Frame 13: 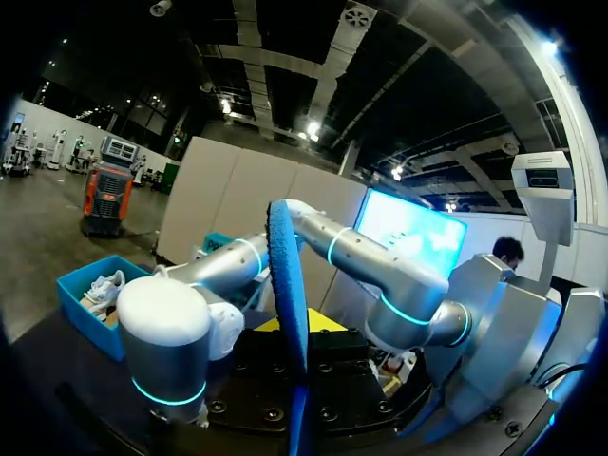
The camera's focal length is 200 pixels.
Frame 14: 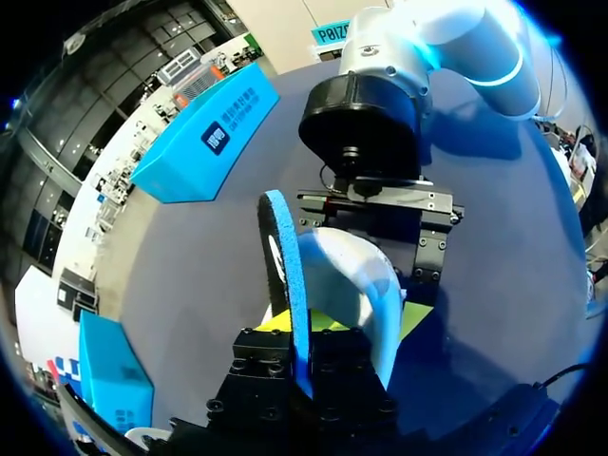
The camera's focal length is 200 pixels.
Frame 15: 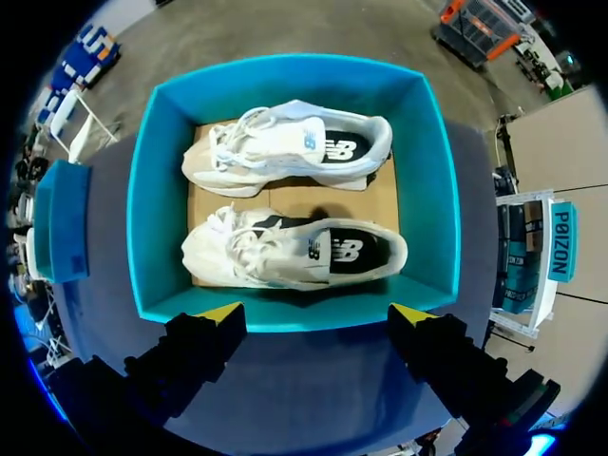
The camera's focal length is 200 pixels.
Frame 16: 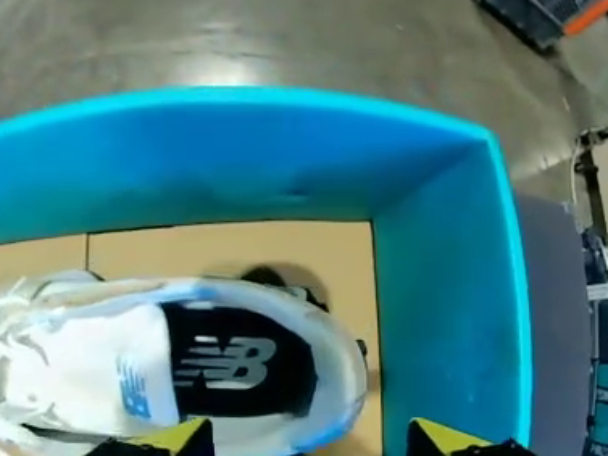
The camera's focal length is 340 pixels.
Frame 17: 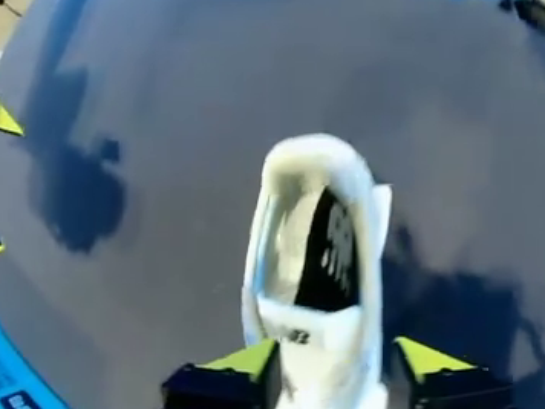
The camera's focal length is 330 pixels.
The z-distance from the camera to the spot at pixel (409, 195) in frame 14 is 0.4 ft.
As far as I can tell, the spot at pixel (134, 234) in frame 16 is 0.7 ft from the camera.
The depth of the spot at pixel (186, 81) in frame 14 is 6.1 ft.
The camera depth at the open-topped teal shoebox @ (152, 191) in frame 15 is 0.6 ft.
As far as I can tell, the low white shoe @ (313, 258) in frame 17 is 0.7 ft from the camera.
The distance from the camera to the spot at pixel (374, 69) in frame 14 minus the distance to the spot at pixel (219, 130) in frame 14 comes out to -0.7 ft.
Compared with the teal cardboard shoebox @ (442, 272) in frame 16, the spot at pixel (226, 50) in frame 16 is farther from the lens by 3.5 ft.
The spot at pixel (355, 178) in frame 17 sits 0.5 ft from the camera.
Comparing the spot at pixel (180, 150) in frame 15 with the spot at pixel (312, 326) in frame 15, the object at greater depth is the spot at pixel (180, 150) in frame 15.
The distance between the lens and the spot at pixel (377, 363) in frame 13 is 6.2 ft.
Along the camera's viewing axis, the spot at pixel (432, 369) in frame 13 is 1.3 ft out.
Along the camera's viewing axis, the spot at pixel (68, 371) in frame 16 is 0.4 ft out.
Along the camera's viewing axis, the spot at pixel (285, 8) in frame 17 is 1.0 ft out.
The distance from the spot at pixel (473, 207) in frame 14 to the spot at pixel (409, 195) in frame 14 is 0.4 ft.
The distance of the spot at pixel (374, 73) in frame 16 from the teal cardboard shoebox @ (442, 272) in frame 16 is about 4.7 ft.
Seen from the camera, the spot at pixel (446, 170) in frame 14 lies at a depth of 0.6 ft.
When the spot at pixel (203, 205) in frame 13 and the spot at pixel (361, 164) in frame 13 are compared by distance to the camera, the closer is the spot at pixel (203, 205) in frame 13.
